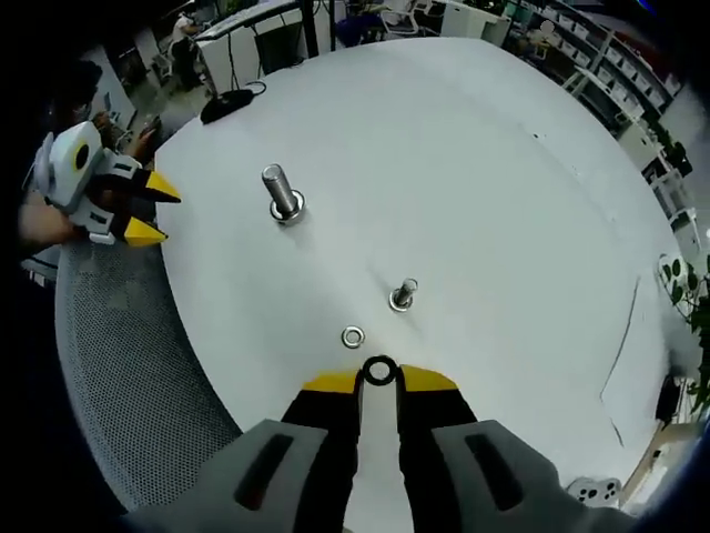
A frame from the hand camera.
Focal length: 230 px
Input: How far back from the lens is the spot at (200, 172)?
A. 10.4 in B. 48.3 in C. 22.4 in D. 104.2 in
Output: A.
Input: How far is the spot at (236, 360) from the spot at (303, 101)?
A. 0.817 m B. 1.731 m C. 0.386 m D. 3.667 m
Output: C.
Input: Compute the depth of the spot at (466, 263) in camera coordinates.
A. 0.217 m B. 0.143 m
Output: A.
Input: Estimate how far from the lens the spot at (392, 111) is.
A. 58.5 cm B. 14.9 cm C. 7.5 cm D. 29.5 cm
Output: D.
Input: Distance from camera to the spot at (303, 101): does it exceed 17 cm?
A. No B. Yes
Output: B.
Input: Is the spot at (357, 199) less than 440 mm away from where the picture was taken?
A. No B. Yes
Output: B.
